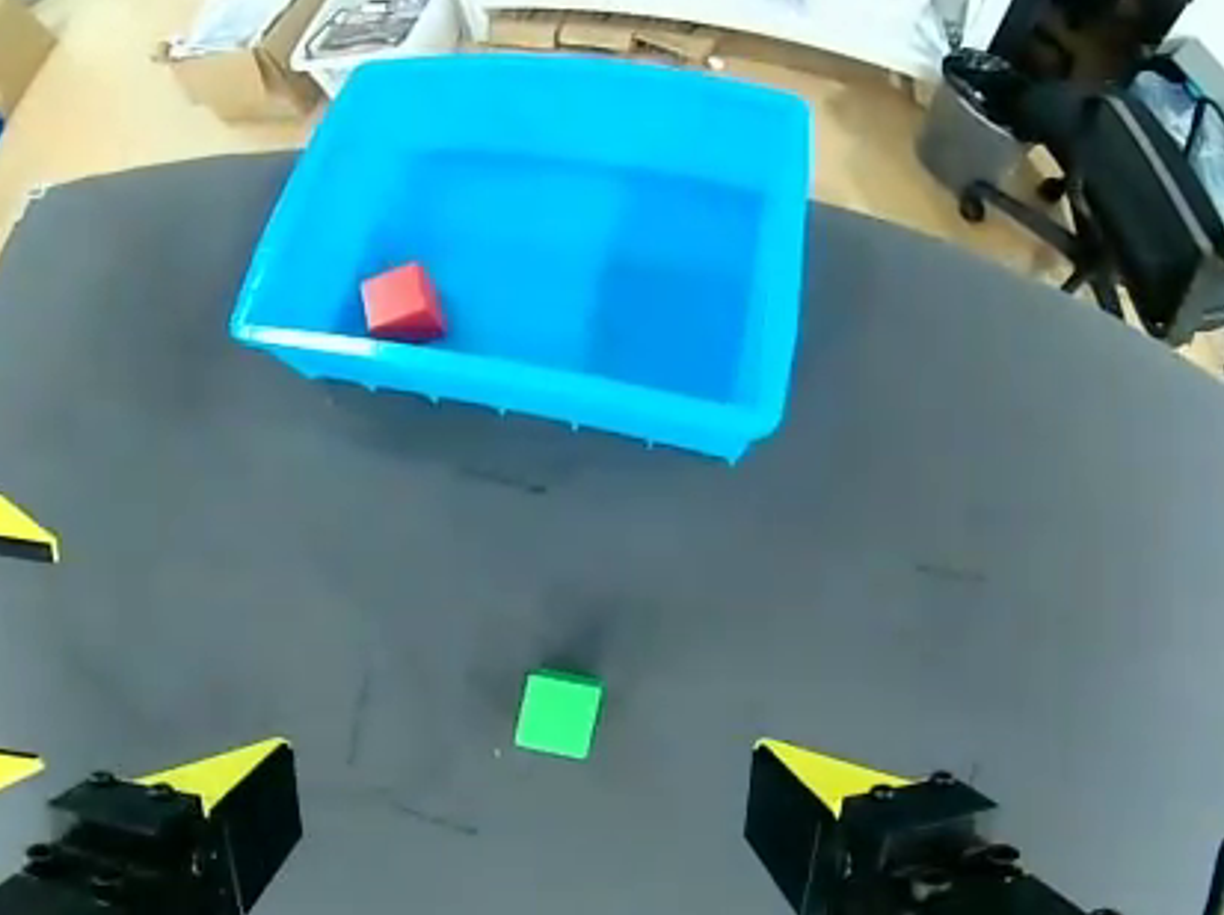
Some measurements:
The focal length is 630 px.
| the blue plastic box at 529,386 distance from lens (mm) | 213 |
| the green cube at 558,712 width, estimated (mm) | 31 |
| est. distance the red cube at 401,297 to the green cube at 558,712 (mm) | 192 |
